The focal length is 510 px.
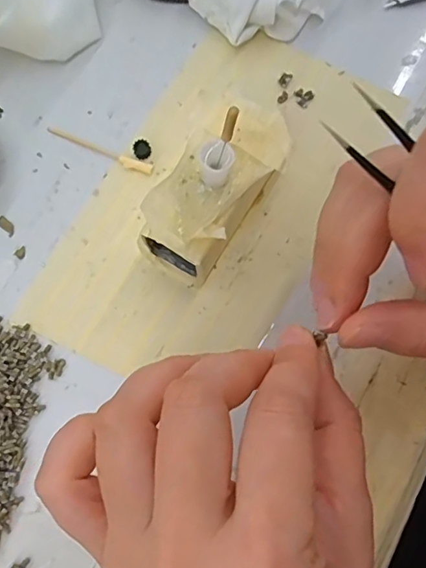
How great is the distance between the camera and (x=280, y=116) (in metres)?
0.231

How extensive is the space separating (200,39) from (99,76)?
0.188ft

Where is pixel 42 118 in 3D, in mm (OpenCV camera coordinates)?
(-89, -85, 269)

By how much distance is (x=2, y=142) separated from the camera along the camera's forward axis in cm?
26.5

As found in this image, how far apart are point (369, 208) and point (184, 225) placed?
0.086 metres

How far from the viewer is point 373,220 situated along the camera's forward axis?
15.6 centimetres

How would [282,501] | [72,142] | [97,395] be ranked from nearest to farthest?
[282,501], [97,395], [72,142]

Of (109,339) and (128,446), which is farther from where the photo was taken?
(109,339)

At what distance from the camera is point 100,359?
0.234 metres

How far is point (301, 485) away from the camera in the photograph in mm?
125

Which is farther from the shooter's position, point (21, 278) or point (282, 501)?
point (21, 278)

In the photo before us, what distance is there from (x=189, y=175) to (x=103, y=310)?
7.5 centimetres

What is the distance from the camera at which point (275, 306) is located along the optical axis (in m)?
0.242

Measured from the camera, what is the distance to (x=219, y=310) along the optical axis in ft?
0.789

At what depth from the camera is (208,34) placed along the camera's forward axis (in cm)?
27.9

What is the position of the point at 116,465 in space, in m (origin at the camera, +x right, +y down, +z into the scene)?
(-0.026, 0.049, 0.134)

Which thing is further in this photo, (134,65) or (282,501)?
(134,65)

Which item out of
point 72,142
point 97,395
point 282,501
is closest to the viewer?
point 282,501

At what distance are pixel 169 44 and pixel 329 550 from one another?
0.255 meters

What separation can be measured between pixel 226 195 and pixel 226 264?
0.127 feet

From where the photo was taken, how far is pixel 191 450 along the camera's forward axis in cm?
12.6

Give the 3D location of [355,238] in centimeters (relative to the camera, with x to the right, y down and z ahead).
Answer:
(4.4, -1.3, 15.9)

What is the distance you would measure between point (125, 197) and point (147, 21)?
4.11 inches
